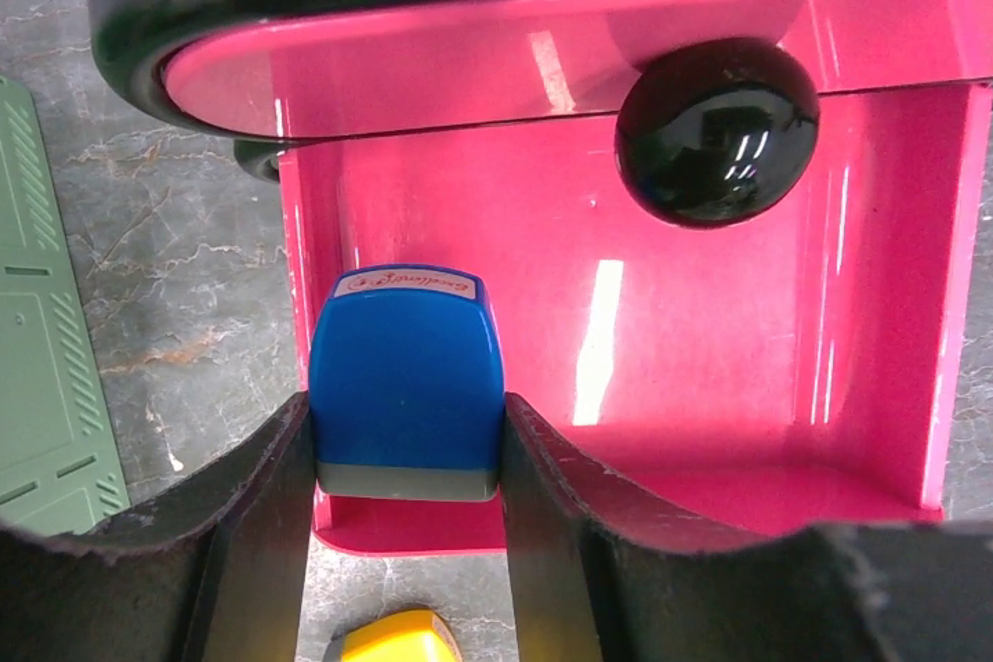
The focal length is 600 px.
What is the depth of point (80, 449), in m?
0.244
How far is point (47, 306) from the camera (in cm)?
24.2
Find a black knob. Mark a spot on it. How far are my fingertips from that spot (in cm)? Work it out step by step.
Where the fingertips would meet: at (410, 408), depth ~ 14.9 cm
Black knob: at (720, 111), depth ~ 8.8 cm
Ahead = object depth - fingertip depth = 8.8 - 14.9 = -6.1 cm
Right of the fingertips ~ 4.7 cm
Down from the fingertips ~ -5.2 cm
Straight-line distance = sqrt(ahead**2 + right**2 + down**2) = sqrt((-6.1)**2 + 4.7**2 + (-5.2)**2) = 9.3 cm
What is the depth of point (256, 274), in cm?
25.9
